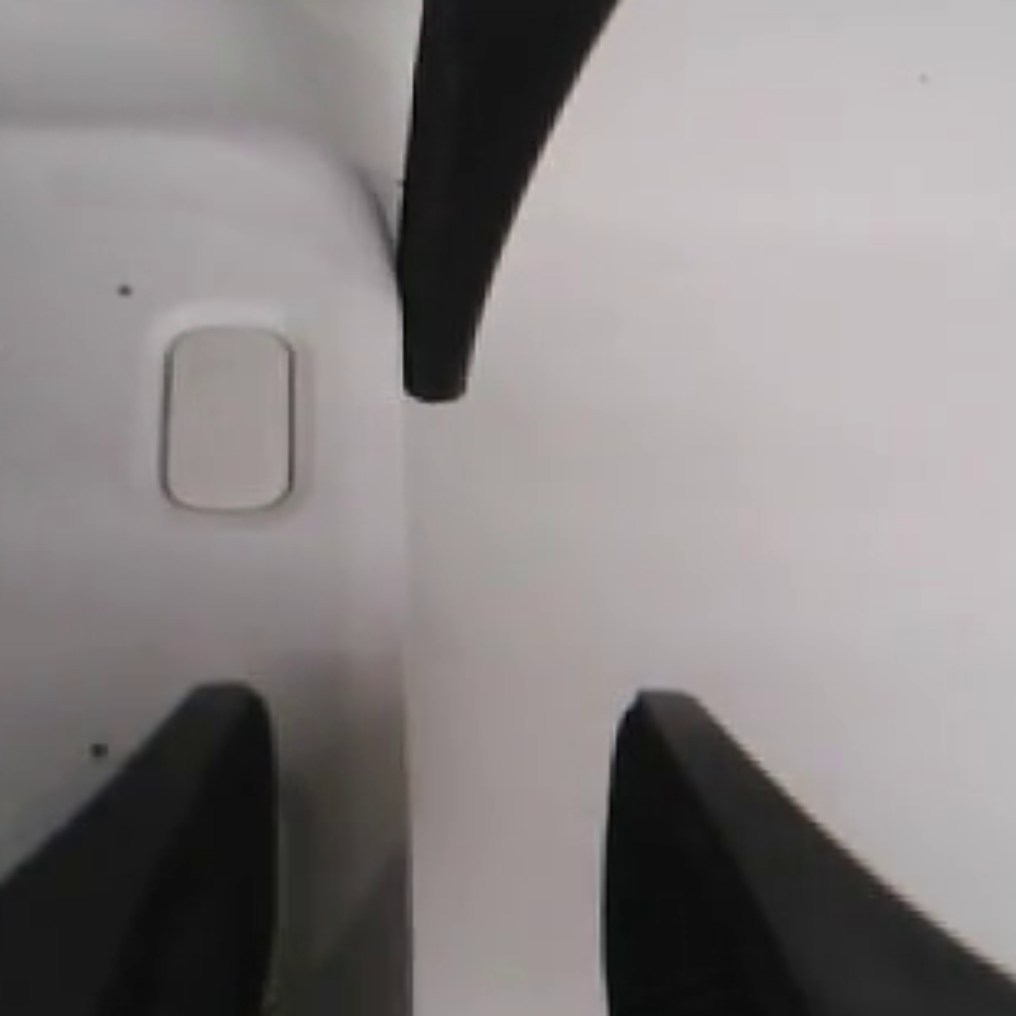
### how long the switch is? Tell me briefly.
18 mm, roughly.

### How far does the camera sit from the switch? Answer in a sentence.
The switch sits about 148 mm away.

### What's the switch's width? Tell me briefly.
About 12 mm across.

